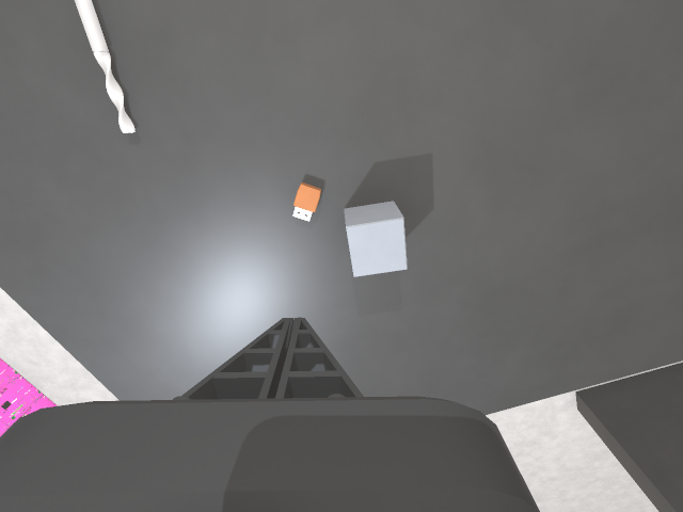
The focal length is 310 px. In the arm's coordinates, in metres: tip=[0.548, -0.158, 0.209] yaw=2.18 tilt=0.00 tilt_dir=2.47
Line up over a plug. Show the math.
Plug: pixel (306, 201)
Going straight down, the gripper lands at: (313, 213)
Error right in the picture ≈ -0.004 m
Error up in the picture ≈ 0.013 m
Picture right, in the arm's axes = (cos(yaw), sin(yaw)) = (cos(2.18), sin(2.18)) = (-0.572, 0.820)
Picture up, in the arm's axes = (-sin(yaw), cos(yaw)) = (-0.820, -0.572)
Move = error right × picture right + error up × picture up = -0.004 × (-0.572, 0.820) + 0.013 × (-0.820, -0.572) = (-0.008, -0.011) m
Target = tip + move = (0.548, -0.158) + (-0.008, -0.011) = (0.540, -0.169) m
Distance to move = √((-0.008)² + (-0.011)²) = 0.014 m
Already lined up (within 0.02 m)? 0.014 < 0.02, so yes
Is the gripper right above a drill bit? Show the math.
Drill bit: pixel (104, 60)
Going straight down, the gripper lands at: (313, 213)
Error right in the picture ≈ -0.131 m
Error up in the picture ≈ 0.106 m
Picture right, in the arm's axes = (cos(yaw), sin(yaw)) = (cos(2.18), sin(2.18)) = (-0.572, 0.820)
Picture up, in the arm's axes = (-sin(yaw), cos(yaw)) = (-0.820, -0.572)
Move = error right × picture right + error up × picture up = -0.131 × (-0.572, 0.820) + 0.106 × (-0.820, -0.572) = (-0.012, -0.168) m
Target = tip + move = (0.548, -0.158) + (-0.012, -0.168) = (0.536, -0.326) m
Distance to move = √((-0.012)² + (-0.168)²) = 0.168 m
Lined up (within 0.02 m)? 0.168 ≥ 0.02, so no
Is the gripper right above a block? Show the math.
Block: pixel (376, 238)
Going straight down, the gripper lands at: (313, 213)
Error right in the picture ≈ 0.046 m
Error up in the picture ≈ -0.004 m
Picture right, in the arm's axes = (cos(yaw), sin(yaw)) = (cos(2.18), sin(2.18)) = (-0.572, 0.820)
Picture up, in the arm's axes = (-sin(yaw), cos(yaw)) = (-0.820, -0.572)
Move = error right × picture right + error up × picture up = 0.046 × (-0.572, 0.820) + (-0.004) × (-0.820, -0.572) = (-0.023, 0.040) m
Target = tip + move = (0.548, -0.158) + (-0.023, 0.040) = (0.525, -0.118) m
Distance to move = √((-0.023)² + 0.040²) = 0.046 m
Lined up (within 0.02 m)? 0.046 ≥ 0.02, so no
